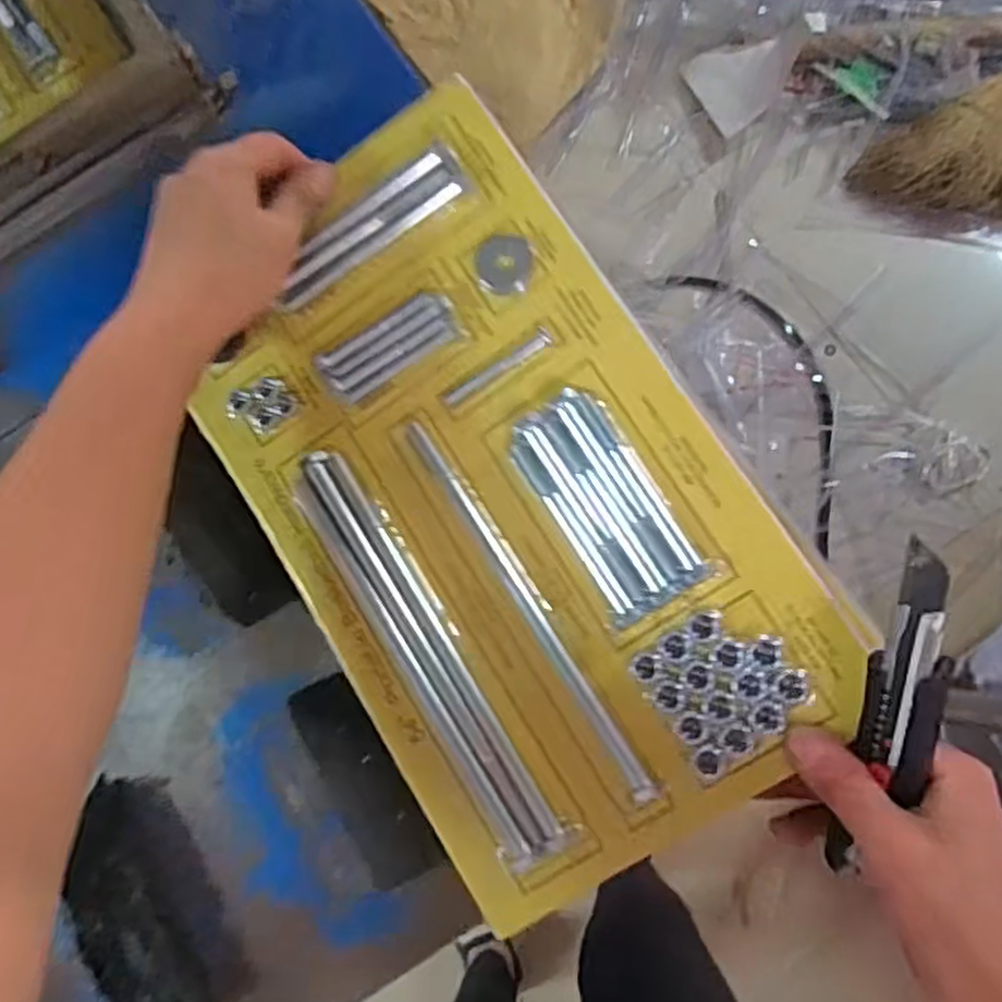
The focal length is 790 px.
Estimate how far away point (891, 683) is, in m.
0.317
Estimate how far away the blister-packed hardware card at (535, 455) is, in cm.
40.8
